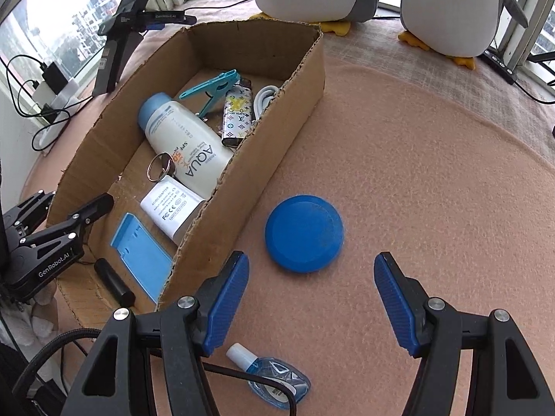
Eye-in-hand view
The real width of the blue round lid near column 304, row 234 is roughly 49 millimetres.
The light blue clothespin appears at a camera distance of 174 millimetres.
